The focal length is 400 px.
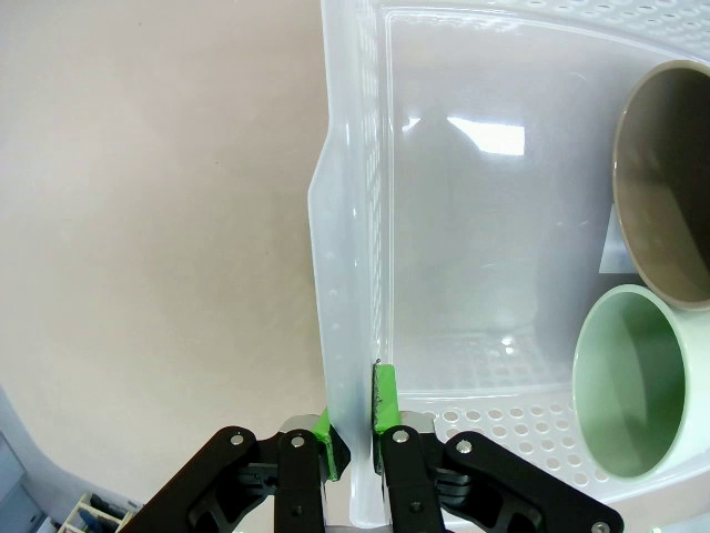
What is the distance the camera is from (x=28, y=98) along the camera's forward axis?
0.185 metres

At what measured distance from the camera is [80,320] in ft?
0.831

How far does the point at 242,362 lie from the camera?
9.49 inches

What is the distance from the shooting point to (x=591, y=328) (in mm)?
174

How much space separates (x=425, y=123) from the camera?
163mm

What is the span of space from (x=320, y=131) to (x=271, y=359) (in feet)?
0.446

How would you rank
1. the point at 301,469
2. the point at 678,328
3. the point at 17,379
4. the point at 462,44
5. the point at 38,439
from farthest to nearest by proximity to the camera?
the point at 38,439 → the point at 17,379 → the point at 462,44 → the point at 678,328 → the point at 301,469

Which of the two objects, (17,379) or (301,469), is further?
(17,379)

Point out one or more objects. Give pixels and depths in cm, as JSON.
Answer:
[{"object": "tan cup", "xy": [667, 182], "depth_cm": 14.8}]

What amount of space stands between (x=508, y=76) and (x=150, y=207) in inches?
7.68

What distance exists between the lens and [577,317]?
201 millimetres

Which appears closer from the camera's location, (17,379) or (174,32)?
(174,32)

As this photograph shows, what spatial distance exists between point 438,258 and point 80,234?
22.4 centimetres

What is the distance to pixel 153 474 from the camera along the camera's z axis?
1.074 feet

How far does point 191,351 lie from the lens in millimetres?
244

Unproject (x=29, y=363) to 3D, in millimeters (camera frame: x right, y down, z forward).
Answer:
(-321, 90, 296)

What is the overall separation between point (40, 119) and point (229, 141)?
148 mm

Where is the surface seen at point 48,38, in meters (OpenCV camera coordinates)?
(-0.193, -0.147, 0.167)
